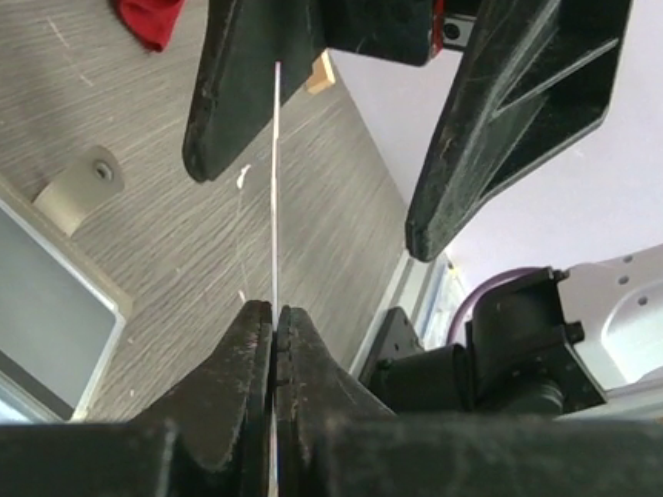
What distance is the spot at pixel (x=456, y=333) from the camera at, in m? 0.515
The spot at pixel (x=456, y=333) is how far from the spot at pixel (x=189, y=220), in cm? 24.4
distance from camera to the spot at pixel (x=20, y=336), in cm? 23.6
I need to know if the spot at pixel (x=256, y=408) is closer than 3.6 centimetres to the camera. Nope
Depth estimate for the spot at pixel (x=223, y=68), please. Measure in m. 0.178
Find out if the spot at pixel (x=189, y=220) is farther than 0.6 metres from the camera Nope
